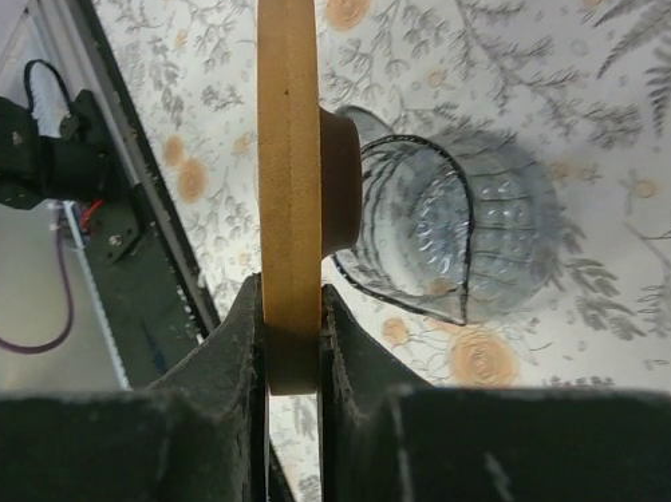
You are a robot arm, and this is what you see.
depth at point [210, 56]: 45.2 centimeters
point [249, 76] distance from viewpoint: 42.4 centimeters
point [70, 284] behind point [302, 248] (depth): 47.3 centimeters
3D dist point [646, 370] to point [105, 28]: 58.0 centimeters
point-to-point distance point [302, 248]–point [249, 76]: 36.0 centimeters
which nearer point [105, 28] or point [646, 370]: point [646, 370]
